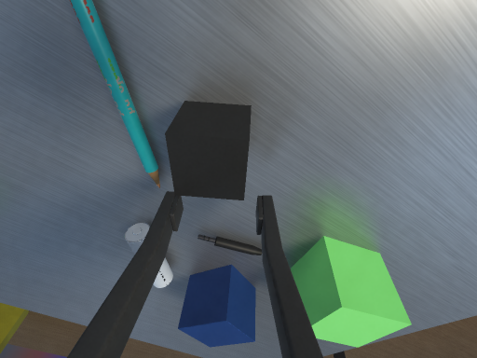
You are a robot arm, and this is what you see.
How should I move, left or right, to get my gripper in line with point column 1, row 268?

left

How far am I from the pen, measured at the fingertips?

7.3 cm

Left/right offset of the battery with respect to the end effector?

left 6.2 cm

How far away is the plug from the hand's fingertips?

7.0 cm

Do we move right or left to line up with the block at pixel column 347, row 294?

right

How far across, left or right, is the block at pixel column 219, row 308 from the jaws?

left 0.5 cm

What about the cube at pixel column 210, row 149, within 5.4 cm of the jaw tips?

yes

